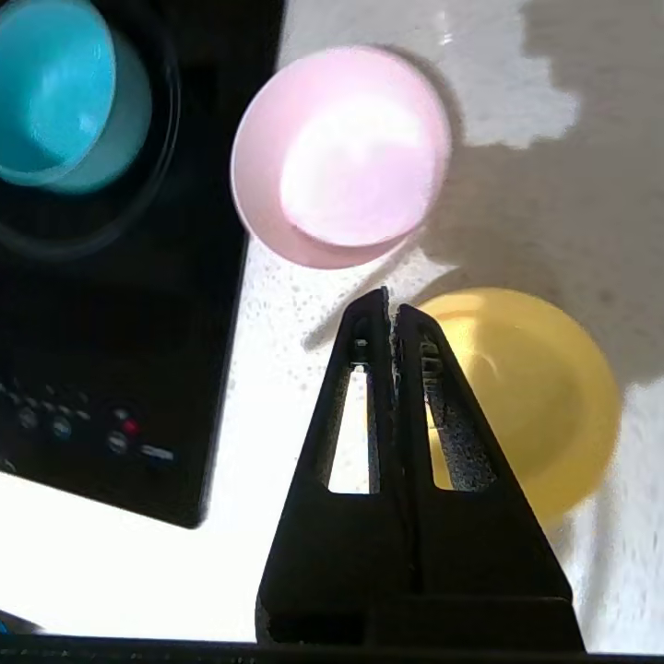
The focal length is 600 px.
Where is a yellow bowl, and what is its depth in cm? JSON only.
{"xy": [529, 396], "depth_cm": 29.5}
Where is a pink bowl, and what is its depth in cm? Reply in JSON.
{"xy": [339, 157], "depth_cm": 36.1}
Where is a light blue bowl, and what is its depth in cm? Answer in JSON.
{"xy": [46, 93], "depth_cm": 41.6}
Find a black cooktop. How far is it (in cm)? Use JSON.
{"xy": [60, 324], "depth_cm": 41.9}
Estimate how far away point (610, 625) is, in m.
0.314
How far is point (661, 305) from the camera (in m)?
0.311
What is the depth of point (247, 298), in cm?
38.3
